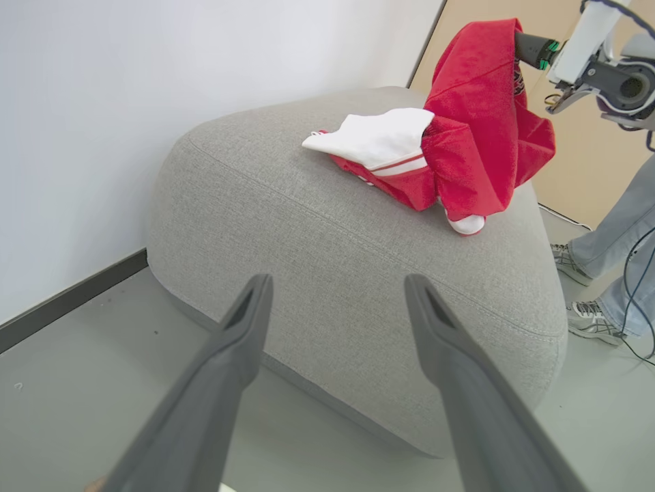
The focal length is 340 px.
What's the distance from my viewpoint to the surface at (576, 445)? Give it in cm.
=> approx. 64.4 cm
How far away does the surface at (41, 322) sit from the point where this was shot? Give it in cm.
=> approx. 50.1 cm
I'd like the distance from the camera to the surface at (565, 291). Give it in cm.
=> approx. 108.0 cm
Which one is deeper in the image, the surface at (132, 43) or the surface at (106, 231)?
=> the surface at (106, 231)
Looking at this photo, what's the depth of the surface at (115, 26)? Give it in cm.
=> approx. 37.3 cm
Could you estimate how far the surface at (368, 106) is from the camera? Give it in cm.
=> approx. 67.1 cm
